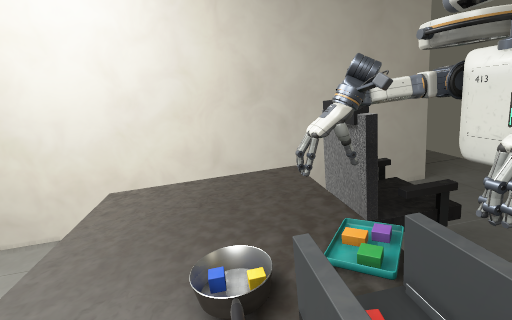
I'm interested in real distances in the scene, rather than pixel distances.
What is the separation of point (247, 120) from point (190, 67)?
2.406 feet

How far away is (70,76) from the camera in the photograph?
8.030ft

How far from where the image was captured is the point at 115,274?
72.6 cm

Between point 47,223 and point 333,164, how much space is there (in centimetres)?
276.2

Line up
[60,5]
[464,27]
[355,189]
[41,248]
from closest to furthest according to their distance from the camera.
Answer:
[464,27] < [355,189] < [60,5] < [41,248]

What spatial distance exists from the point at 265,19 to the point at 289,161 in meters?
1.412

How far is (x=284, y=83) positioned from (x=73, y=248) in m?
2.322

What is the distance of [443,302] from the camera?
43.4 cm

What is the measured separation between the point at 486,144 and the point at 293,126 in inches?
86.92

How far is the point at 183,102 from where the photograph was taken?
8.696 feet

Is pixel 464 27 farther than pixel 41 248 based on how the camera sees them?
No

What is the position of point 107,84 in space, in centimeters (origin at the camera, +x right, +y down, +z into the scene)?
(-134.8, -68.5, 251.0)

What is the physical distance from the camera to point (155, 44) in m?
2.502

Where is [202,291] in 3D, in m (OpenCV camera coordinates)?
(-0.120, 0.294, 0.618)

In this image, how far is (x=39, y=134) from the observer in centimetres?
250.8

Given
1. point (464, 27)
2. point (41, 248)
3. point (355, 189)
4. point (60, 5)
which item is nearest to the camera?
point (464, 27)

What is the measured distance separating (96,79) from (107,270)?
2266 millimetres

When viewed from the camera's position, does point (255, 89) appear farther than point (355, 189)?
Yes

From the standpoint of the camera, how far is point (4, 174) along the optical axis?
2.533m

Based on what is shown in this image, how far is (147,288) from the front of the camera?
0.657 meters

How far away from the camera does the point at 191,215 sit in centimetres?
104.1

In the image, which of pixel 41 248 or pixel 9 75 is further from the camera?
pixel 41 248

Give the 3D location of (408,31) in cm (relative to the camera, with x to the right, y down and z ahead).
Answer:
(157.7, -132.9, 285.9)
